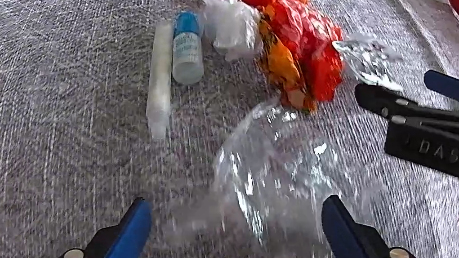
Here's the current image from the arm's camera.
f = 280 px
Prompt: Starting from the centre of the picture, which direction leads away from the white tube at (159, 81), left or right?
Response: Right

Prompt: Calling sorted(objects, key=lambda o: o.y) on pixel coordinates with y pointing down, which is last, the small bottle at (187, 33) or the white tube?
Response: The white tube

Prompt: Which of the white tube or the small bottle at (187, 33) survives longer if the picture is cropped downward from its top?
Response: The white tube

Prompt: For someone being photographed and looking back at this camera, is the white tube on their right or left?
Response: Right

